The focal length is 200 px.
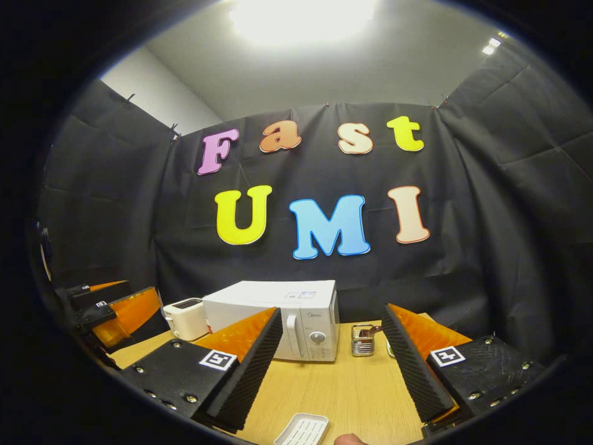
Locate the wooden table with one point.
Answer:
(334,389)

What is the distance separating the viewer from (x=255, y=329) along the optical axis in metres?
0.111

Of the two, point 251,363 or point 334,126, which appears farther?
point 334,126

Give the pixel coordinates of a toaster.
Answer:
(186, 317)

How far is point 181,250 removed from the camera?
100.0 centimetres

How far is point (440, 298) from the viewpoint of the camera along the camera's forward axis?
2.178 ft

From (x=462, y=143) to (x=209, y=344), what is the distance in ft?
3.932

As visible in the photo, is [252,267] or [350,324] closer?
[350,324]

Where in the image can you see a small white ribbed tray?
(302, 429)

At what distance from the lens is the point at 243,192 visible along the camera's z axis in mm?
975

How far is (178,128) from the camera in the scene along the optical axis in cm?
167.3

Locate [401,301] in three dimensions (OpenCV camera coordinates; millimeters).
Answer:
(455, 406, 721)

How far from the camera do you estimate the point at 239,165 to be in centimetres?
101.0

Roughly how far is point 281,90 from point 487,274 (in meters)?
2.801

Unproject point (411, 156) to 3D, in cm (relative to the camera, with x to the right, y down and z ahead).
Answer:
(56.3, -38.8, 82.5)

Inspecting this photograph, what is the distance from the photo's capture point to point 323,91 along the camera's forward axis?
196.3 centimetres

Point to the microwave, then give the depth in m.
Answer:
(288,325), 0.461 m

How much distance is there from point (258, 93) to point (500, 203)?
107.19 inches

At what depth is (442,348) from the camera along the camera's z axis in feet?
0.198

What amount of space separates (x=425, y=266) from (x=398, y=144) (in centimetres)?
70.6

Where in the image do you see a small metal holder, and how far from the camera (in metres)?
(362, 340), 0.459 metres

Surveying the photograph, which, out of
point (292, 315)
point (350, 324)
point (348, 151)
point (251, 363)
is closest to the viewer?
point (251, 363)
